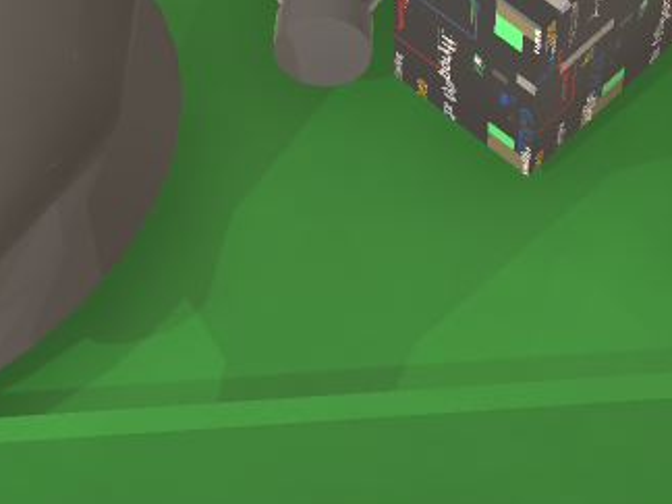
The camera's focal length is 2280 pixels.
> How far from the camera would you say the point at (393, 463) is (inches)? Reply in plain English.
Seen from the camera, the point at (393, 463) lies at a depth of 22.5 inches.
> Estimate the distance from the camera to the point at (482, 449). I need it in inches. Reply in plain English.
The camera depth at the point at (482, 449) is 22.2 inches.
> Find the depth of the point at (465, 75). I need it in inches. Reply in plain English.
In this image, the depth of the point at (465, 75) is roughly 26.5 inches.
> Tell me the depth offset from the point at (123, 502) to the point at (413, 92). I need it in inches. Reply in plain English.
The distance from the camera to the point at (413, 92) minus the distance to the point at (123, 502) comes out to 5.3 inches.
